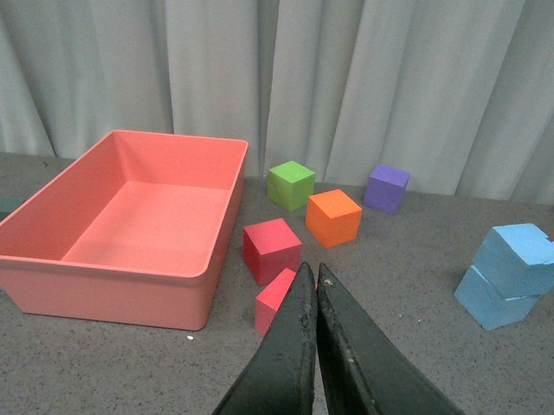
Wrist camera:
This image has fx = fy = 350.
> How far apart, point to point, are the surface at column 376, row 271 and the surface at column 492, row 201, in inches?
14.1 in
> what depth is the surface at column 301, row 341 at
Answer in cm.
6.8 cm
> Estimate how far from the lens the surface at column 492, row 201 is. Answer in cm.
68.6 cm
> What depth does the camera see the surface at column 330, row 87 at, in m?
0.611 m
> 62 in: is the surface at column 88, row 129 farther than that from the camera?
no
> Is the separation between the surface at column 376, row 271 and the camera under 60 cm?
yes
